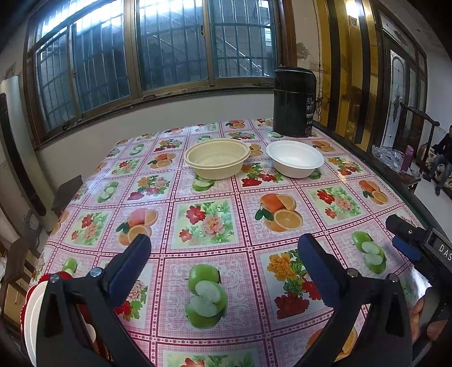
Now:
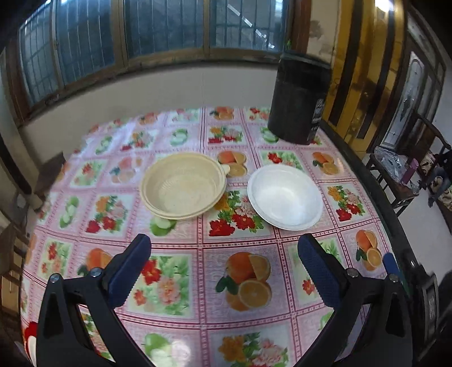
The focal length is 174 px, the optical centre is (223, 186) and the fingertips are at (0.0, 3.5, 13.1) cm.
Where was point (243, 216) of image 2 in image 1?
[266, 174]
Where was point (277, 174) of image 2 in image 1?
[286, 147]
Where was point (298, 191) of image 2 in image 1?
[305, 155]
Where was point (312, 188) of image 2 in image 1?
[315, 153]
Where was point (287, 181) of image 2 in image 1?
[295, 151]
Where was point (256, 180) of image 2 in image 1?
[271, 149]
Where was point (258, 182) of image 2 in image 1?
[273, 150]
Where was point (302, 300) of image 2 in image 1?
[329, 222]
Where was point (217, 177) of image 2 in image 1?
[242, 150]
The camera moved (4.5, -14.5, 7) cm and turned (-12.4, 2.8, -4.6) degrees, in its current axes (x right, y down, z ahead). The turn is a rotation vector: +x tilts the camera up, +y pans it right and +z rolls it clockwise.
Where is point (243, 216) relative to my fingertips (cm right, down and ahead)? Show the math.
Same point in image 1: (266, 174)
Lens distortion: small
With the camera's turn undone = (266, 174) rotated by (12.4, -2.8, 4.6) degrees = (261, 139)
Shift in y = 139 - 216 = -77 px
Pixels from centre = 139 - 186 = -47 px
Depth = (focal length * move down - pixels from centre * move ahead) / shift = (174 * (-14.5) - (-47) * 7) / (-77) = (-2523 - (-329)) / (-77) = -2194 / (-77) = 28.5 cm
Right of the camera = (x - centre x) * depth / focal length = (243 - 223) * 28.5 / 174 = 3.3 cm
Down from the camera = (y - centre y) * depth / focal length = (216 - 186) * 28.5 / 174 = 4.9 cm
Offset = (right, down, depth) - fingertips = (3.3, 4.9, 28.5) - (0.0, 3.5, 13.1) = (3.3, 1.4, 15.4) cm
Between the fingers? no
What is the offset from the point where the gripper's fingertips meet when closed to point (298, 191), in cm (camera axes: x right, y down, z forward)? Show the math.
Same point in image 1: (305, 155)
Lens distortion: small
With the camera's turn undone = (305, 155) rotated by (12.4, -2.8, 4.6) degrees = (303, 122)
Shift in y = 122 - 191 = -69 px
Pixels from centre = 122 - 186 = -64 px
Depth = (focal length * move down - pixels from centre * move ahead) / shift = (174 * (-14.5) - (-64) * 7) / (-69) = (-2523 - (-448)) / (-69) = -2075 / (-69) = 30.1 cm
Right of the camera: about 13.8 cm
Down from the camera: about 1.0 cm
Offset = (right, down, depth) - fingertips = (13.8, 1.0, 30.1) - (0.0, 3.5, 13.1) = (13.8, -2.5, 17.0) cm
Between the fingers? no
